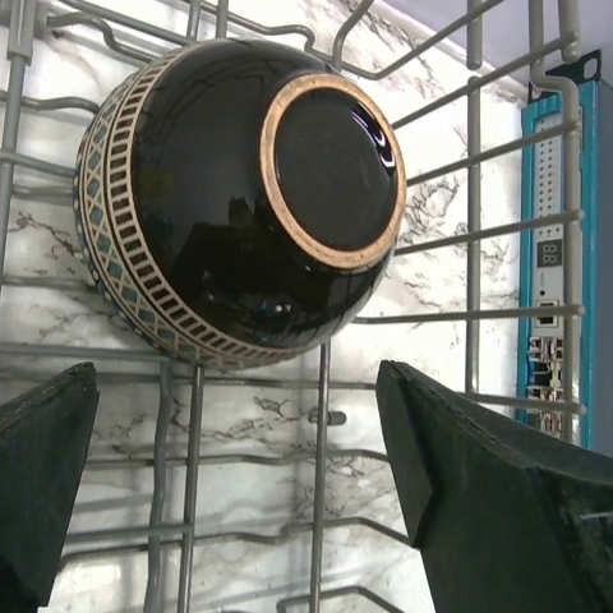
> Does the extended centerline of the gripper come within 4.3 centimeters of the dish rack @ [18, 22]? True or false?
False.
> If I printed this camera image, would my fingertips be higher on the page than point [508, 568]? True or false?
True.
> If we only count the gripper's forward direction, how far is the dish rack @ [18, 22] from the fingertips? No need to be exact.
Still 9 centimeters.
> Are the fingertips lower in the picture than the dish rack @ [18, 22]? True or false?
True.
